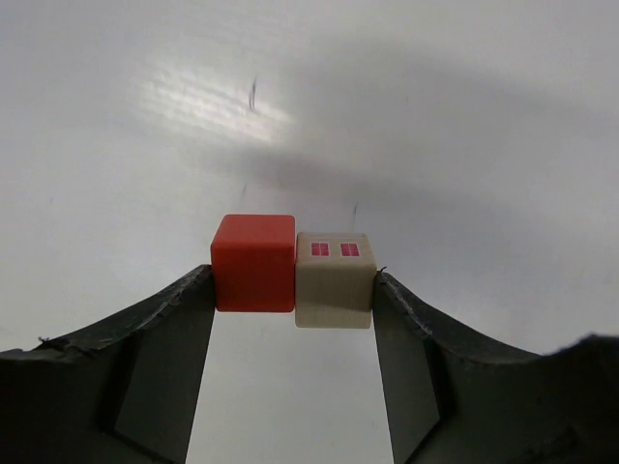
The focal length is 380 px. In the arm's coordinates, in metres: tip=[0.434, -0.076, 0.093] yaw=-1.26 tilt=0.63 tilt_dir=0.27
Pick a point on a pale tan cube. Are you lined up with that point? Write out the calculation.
Pale tan cube: pixel (334, 280)
Where the gripper would land if it went straight down: (294, 278)
Gap right in the picture ≈ 0.015 m
Gap up in the picture ≈ 0.003 m
Picture right, in the arm's axes = (cos(yaw), sin(yaw)) = (cos(-1.26), sin(-1.26)) = (0.306, -0.952)
Picture up, in the arm's axes = (-sin(yaw), cos(yaw)) = (0.952, 0.306)
Move = gap right * picture right + gap up * picture up = 0.015 * (0.306, -0.952) + 0.003 * (0.952, 0.306) = (0.007, -0.013) m
New position = tip + move = (0.434, -0.076) + (0.007, -0.013) = (0.441, -0.089) m
Length of the move = sqrt(0.007^2 + (-0.013)^2) = 0.015 m
Lined up (within 0.02 m)? 0.015 < 0.02, so yes
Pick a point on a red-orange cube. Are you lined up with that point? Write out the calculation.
Red-orange cube: pixel (252, 246)
Where the gripper would land if it went straight down: (294, 278)
Gap right in the picture ≈ -0.015 m
Gap up in the picture ≈ 0.016 m
Picture right, in the arm's axes = (cos(yaw), sin(yaw)) = (cos(-1.26), sin(-1.26)) = (0.306, -0.952)
Picture up, in the arm's axes = (-sin(yaw), cos(yaw)) = (0.952, 0.306)
Move = gap right * picture right + gap up * picture up = -0.015 * (0.306, -0.952) + 0.016 * (0.952, 0.306) = (0.011, 0.019) m
New position = tip + move = (0.434, -0.076) + (0.011, 0.019) = (0.445, -0.057) m
Length of the move = sqrt(0.011^2 + 0.019^2) = 0.022 m
Lined up (within 0.02 m)? 0.022 >= 0.02, so no
